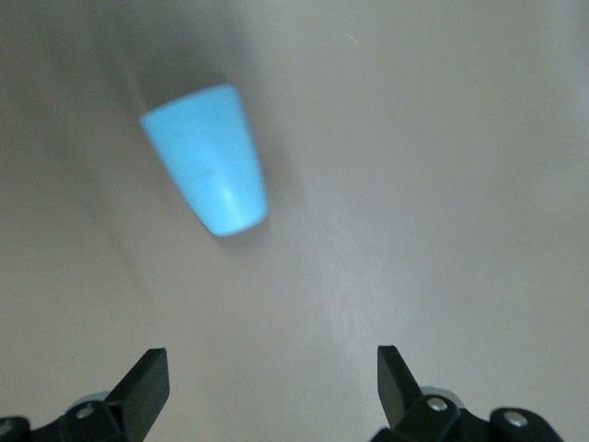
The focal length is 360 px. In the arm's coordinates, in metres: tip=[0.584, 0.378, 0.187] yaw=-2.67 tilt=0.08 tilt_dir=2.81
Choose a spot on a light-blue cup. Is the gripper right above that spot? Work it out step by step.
Light-blue cup: at (199, 133)
Going straight down, the gripper lands at: (272, 251)
Offset right in the image: about -0.051 m
Offset up in the image: about 0.106 m
Image right, in the arm's axes = (cos(yaw), sin(yaw)) = (cos(-2.67), sin(-2.67)) = (-0.891, -0.454)
Image up, in the arm's axes = (-sin(yaw), cos(yaw)) = (0.454, -0.891)
Move = offset right * image right + offset up * image up = -0.051 * (-0.891, -0.454) + 0.106 * (0.454, -0.891) = (0.094, -0.071) m
Goal = tip + move = (0.584, 0.378) + (0.094, -0.071) = (0.678, 0.307) m
Distance to move = sqrt(0.094^2 + (-0.071)^2) = 0.118 m
Lined up (within 0.02 m)? 0.118 >= 0.02, so no
